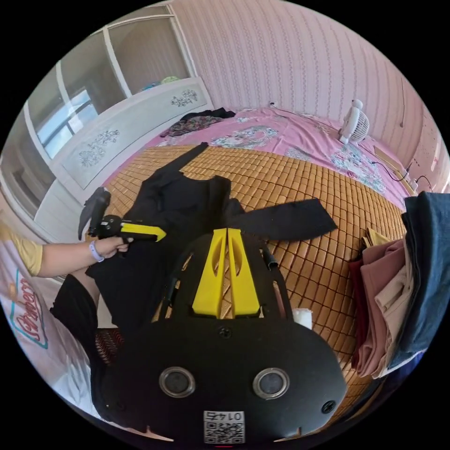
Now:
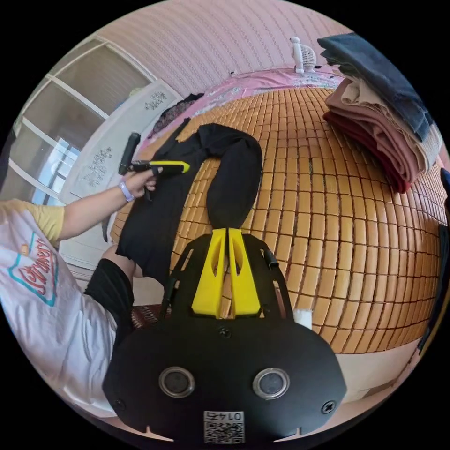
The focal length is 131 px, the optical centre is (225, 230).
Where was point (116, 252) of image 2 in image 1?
[85, 273]
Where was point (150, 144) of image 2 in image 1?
[158, 146]
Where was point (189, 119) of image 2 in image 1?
[207, 145]
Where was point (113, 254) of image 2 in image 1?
[81, 273]
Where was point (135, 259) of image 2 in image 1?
[103, 302]
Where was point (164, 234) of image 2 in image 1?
[137, 311]
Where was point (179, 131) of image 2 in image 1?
[191, 157]
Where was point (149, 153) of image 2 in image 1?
[152, 163]
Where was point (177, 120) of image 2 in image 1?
[196, 135]
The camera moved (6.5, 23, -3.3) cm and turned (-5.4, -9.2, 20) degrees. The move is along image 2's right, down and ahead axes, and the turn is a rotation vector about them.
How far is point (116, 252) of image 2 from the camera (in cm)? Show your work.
In image 1: (85, 273)
Lens distortion: too large to triangulate
Depth by eye ≈ 49.5 cm
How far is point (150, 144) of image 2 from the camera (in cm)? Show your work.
In image 1: (158, 146)
Lens distortion: too large to triangulate
Depth by eye ≈ 92.9 cm
